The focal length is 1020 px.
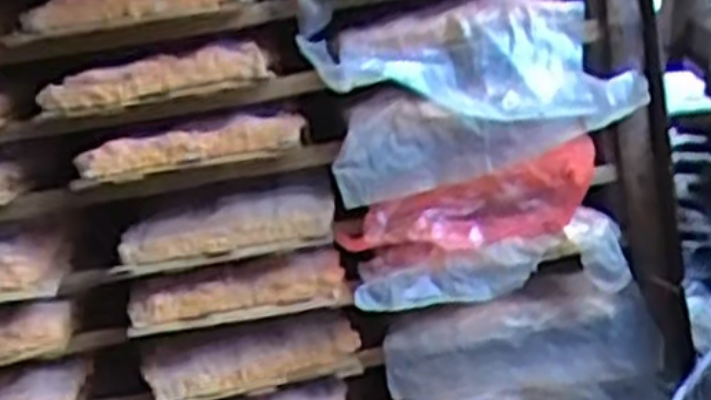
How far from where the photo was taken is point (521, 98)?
3.177 feet

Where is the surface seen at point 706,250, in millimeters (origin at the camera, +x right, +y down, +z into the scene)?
(628, 91, 1825)

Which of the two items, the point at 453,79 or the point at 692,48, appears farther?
the point at 692,48

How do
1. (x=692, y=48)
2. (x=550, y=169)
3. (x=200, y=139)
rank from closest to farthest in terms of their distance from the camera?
(x=200, y=139), (x=550, y=169), (x=692, y=48)

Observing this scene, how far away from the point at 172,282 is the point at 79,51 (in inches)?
9.42

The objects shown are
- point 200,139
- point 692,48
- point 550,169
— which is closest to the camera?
point 200,139

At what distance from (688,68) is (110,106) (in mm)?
1380

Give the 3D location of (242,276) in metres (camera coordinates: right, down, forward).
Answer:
(-0.109, 0.074, 0.984)

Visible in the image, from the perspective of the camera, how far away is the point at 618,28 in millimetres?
1057

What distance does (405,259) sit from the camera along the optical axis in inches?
38.91

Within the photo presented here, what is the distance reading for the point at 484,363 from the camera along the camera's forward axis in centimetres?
104.0

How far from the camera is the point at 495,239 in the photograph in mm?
1033

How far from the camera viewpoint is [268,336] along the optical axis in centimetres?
100.1

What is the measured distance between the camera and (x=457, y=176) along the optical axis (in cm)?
100.4

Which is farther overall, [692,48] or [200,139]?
[692,48]

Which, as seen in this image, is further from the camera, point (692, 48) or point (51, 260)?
point (692, 48)

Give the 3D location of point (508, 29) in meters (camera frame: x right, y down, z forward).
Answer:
(0.152, -0.170, 1.014)

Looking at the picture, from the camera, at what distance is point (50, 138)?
0.98m

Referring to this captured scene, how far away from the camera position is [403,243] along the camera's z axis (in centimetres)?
98.7

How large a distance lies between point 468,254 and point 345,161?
167 millimetres

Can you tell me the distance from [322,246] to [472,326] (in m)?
0.17

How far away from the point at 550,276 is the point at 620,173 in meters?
0.14

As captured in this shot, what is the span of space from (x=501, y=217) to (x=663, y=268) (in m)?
0.21
